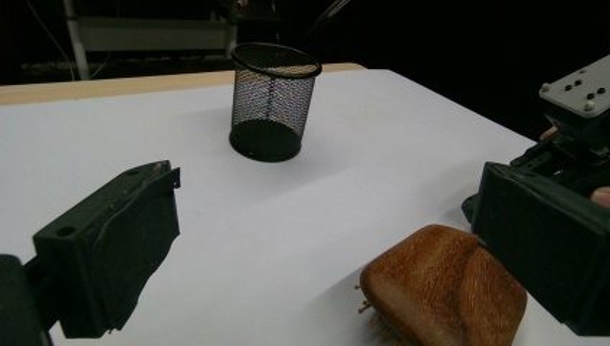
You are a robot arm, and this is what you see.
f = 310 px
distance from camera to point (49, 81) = 153.5 cm
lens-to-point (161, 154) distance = 30.9 cm
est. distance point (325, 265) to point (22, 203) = 23.2 cm
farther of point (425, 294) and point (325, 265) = point (325, 265)
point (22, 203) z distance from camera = 23.1 cm
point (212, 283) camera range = 21.2 cm
